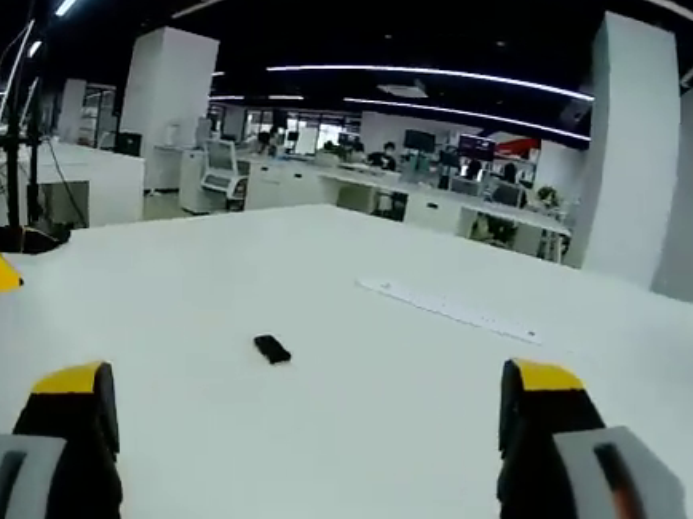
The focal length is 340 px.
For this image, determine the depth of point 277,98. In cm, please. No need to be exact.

487 cm

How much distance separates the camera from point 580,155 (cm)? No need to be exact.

410 cm

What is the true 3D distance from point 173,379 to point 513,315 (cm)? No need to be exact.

48 cm

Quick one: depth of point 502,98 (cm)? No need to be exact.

436 cm

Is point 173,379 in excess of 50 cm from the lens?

no

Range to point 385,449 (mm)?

215 mm

